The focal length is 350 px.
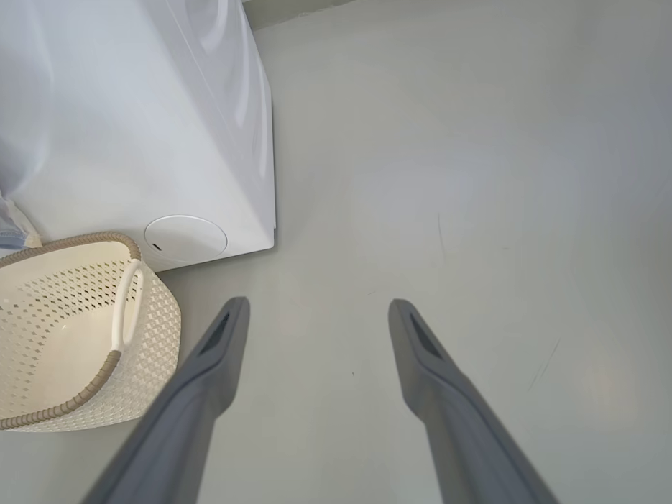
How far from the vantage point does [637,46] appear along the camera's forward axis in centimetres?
61.0

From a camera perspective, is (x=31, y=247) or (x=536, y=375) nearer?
(x=536, y=375)

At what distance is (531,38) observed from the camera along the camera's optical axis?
677mm

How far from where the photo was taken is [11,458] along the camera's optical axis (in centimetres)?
43.1

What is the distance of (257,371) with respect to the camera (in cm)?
43.2

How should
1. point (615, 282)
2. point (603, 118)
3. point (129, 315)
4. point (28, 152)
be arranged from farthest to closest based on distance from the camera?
1. point (603, 118)
2. point (129, 315)
3. point (615, 282)
4. point (28, 152)

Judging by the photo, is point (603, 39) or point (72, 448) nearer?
point (72, 448)

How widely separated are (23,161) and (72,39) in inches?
6.78

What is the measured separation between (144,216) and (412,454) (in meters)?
0.404

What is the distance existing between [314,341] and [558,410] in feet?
0.848

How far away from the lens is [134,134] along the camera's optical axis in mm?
326

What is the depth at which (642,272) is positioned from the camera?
1.336ft

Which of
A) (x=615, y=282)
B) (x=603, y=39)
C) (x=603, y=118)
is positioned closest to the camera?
(x=615, y=282)

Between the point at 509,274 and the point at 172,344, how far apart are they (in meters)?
0.427

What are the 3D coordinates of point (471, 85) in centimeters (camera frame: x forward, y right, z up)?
(63.8, 23.9, 29.5)

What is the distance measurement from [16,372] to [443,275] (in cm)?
61.1

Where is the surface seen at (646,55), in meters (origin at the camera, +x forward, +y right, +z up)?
(0.594, 0.512, 0.324)

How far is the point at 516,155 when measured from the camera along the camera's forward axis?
53.3 cm

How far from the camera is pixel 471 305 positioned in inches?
16.74

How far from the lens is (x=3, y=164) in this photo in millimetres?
344

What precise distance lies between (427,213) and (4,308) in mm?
625

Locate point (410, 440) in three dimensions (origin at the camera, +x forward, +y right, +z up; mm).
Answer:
(362, 75, -190)

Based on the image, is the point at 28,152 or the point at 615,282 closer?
the point at 28,152
